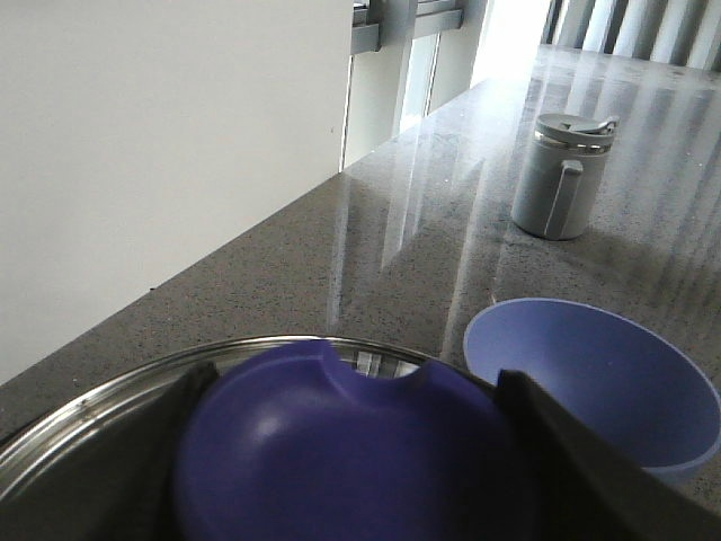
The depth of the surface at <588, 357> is 37.7 centimeters.
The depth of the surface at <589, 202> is 60.8 centimeters.
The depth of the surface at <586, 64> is 172.8 centimeters.
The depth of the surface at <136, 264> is 43.1 centimeters.
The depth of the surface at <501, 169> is 80.8 centimeters.
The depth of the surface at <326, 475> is 8.8 centimeters.
